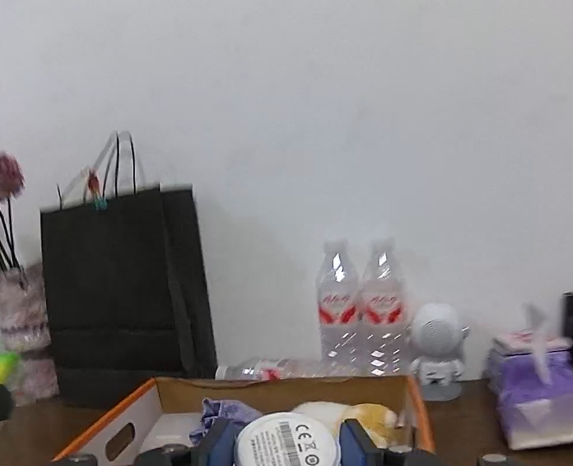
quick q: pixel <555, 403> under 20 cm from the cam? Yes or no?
No
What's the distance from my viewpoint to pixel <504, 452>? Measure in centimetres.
Approximately 38.0 cm
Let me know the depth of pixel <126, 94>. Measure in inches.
Approximately 27.3 in
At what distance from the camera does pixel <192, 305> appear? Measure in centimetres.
Approximately 61.7 cm
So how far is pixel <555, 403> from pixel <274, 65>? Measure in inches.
Approximately 23.1 in
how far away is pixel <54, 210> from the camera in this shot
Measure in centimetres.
Approximately 62.0 cm
